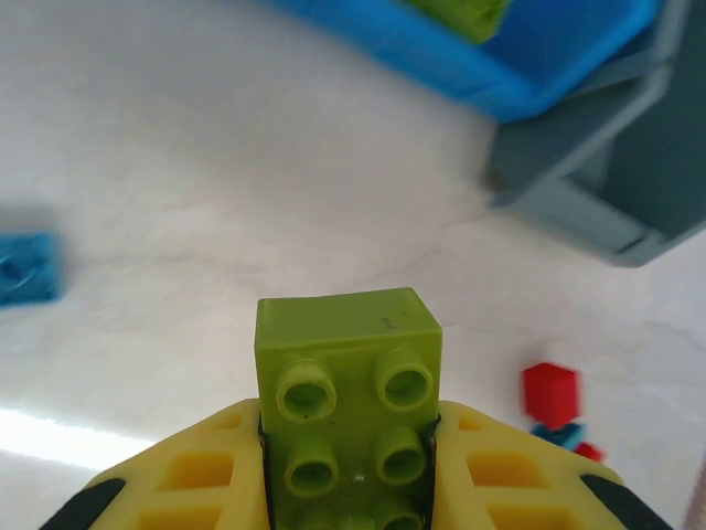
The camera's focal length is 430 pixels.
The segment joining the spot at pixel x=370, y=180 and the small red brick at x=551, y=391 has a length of 21.7 cm.
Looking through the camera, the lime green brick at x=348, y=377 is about 7.2 cm away.
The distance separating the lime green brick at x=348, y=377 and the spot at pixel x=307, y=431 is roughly 1.3 cm.
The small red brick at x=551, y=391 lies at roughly 33.4 cm from the camera.
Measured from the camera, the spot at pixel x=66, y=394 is 21.3 cm away.
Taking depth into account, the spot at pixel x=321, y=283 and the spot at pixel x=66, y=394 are 14.6 cm apart.
